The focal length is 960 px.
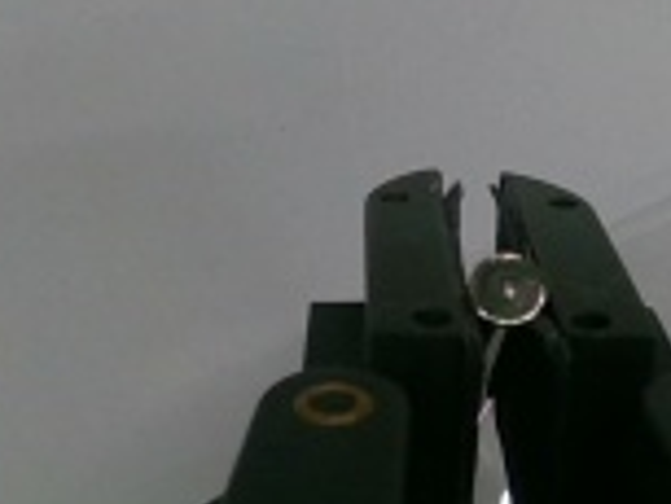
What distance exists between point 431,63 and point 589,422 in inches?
3.42

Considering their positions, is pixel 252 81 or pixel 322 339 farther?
pixel 252 81

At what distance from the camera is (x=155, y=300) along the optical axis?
0.463 ft

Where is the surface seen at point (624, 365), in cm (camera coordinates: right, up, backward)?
(2.4, -0.9, -7.7)

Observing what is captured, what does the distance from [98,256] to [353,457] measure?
0.277ft

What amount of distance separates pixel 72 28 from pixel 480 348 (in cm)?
9.8

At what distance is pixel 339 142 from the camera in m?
0.148

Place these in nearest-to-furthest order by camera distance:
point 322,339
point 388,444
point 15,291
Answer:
point 388,444 < point 322,339 < point 15,291

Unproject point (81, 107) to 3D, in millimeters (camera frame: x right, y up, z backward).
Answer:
(-39, 22, -147)

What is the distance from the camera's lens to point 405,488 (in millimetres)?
66

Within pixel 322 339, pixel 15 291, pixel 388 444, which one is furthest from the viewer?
pixel 15 291

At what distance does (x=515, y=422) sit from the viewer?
0.290ft

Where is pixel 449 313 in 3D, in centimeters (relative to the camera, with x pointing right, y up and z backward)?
(1.0, -0.5, -8.1)

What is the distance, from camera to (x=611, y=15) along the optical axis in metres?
0.156

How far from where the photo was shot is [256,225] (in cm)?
14.5

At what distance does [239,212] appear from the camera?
14.5cm

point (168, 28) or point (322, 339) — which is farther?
point (168, 28)

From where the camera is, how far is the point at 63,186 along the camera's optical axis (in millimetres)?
144

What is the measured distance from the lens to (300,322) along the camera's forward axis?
14.2cm

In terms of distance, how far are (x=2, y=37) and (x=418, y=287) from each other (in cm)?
9.4

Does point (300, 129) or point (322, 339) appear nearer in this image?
point (322, 339)

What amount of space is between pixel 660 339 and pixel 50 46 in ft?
0.353
